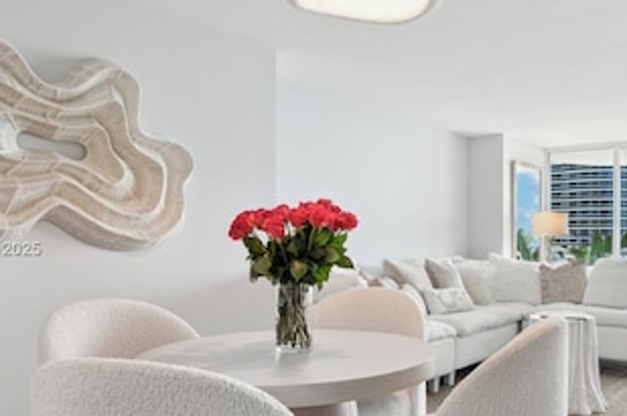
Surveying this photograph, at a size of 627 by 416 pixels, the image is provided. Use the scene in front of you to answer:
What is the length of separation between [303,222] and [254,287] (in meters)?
1.88

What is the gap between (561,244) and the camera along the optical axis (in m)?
6.98

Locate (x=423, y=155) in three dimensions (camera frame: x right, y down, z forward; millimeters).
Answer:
(1107, -523, 6214)

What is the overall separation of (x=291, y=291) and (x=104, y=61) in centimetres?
166

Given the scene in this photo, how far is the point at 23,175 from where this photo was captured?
9.15 feet

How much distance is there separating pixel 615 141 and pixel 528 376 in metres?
5.89

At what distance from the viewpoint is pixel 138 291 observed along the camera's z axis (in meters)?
3.23

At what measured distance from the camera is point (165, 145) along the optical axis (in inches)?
130

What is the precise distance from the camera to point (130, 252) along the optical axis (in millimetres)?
3209

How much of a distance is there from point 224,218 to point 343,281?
105 centimetres

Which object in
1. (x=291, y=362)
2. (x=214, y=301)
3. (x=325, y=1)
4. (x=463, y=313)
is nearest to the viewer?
(x=291, y=362)

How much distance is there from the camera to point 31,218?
9.15 feet

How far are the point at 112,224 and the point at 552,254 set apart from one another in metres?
5.23

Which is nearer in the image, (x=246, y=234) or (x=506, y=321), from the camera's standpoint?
(x=246, y=234)

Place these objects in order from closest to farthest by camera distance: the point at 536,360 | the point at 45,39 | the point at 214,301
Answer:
the point at 536,360 < the point at 45,39 < the point at 214,301

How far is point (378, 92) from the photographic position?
4.98 meters

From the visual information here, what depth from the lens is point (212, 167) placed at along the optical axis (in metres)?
3.59

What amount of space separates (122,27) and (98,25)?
0.12m

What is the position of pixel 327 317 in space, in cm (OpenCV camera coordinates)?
(7, 48, 276)

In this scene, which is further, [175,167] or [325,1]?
[175,167]

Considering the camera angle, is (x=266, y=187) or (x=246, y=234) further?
(x=266, y=187)

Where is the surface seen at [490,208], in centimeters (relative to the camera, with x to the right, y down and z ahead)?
(194, 0, 667)

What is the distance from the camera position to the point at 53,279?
294cm
